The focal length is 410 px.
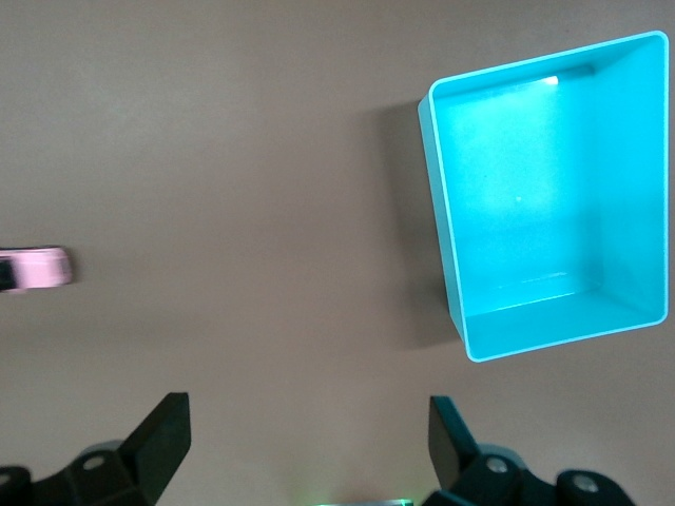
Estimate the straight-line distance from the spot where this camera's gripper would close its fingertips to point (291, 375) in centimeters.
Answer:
44.8

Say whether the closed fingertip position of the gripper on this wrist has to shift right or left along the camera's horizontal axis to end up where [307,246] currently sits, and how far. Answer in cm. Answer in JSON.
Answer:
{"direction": "left", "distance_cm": 3.3}

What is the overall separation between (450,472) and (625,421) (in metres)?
0.690

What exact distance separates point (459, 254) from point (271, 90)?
32.2cm

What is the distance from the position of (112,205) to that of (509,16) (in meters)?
0.546

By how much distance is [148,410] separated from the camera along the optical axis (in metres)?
0.599

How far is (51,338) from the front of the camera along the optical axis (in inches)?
22.30

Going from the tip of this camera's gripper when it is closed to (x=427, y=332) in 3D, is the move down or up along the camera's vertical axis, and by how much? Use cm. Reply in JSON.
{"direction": "down", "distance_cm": 5.2}

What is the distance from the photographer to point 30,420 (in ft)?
1.955

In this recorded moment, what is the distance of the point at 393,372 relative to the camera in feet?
1.959

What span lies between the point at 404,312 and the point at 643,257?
0.304 meters

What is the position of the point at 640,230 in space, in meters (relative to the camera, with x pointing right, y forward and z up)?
(0.368, 0.494, 0.030)

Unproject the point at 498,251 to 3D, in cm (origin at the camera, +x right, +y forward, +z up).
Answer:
(21.6, 55.5, 0.4)

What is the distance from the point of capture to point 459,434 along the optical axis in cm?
11.9

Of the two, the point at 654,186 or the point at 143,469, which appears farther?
the point at 654,186

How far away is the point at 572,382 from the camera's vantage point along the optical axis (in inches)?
24.09

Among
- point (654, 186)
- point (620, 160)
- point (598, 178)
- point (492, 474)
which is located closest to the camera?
point (492, 474)

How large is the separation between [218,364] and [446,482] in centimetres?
51.5

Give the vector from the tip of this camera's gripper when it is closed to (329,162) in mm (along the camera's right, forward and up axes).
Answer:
(-2, 356, 177)

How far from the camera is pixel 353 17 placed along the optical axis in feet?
1.571

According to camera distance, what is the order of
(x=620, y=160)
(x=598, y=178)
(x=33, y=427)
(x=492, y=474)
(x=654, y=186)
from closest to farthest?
(x=492, y=474)
(x=654, y=186)
(x=620, y=160)
(x=598, y=178)
(x=33, y=427)

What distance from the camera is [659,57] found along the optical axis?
15.94 inches

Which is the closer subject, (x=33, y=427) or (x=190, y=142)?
(x=190, y=142)

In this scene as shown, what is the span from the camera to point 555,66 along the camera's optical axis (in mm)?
469

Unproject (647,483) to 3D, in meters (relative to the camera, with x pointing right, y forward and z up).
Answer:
(0.502, 0.663, -0.374)

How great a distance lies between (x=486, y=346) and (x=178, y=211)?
0.425 meters

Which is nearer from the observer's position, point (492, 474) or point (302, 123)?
point (492, 474)
